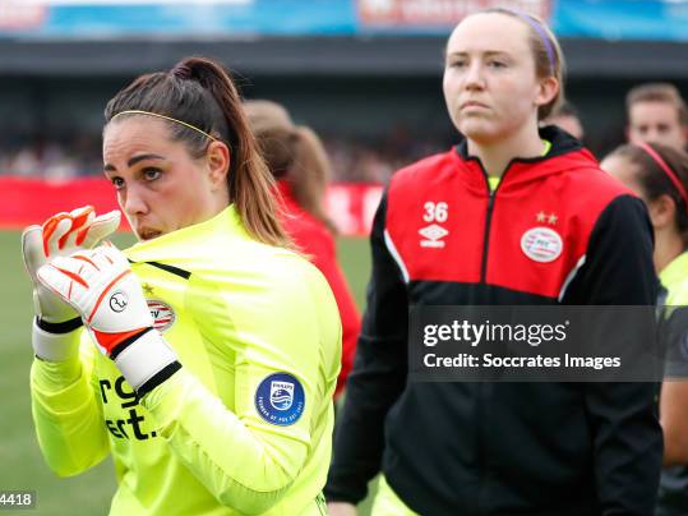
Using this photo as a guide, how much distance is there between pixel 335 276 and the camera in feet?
30.1

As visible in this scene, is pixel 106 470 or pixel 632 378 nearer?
pixel 632 378

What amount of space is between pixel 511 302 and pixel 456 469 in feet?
1.59

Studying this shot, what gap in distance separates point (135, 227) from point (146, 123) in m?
0.25

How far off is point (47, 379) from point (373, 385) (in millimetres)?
1748

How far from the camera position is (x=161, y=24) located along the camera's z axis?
65107 mm

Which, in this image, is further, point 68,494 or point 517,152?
point 68,494

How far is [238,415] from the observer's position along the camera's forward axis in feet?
14.5

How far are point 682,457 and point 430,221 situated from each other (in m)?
1.18

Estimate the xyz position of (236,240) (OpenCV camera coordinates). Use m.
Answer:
(-0.24, -0.04, 4.84)

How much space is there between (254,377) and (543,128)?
2281 millimetres

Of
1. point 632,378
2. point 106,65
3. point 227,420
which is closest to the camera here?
point 227,420

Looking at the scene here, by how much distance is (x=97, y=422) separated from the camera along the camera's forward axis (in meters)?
5.26

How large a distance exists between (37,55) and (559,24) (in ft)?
64.2

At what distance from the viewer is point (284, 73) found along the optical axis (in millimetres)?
70679

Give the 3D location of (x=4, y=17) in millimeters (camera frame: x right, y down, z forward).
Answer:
(-10710, -7590, 69343)

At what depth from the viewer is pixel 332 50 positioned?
6493cm

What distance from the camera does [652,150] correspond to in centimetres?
776

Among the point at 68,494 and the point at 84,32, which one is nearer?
the point at 68,494

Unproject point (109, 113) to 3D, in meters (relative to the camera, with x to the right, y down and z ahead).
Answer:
(-0.54, -0.33, 5.02)

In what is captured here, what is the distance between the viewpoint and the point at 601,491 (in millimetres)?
5651

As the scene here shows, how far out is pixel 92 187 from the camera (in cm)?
4805

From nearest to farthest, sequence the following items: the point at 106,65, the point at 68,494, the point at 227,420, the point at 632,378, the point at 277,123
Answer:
the point at 227,420 < the point at 632,378 < the point at 277,123 < the point at 68,494 < the point at 106,65
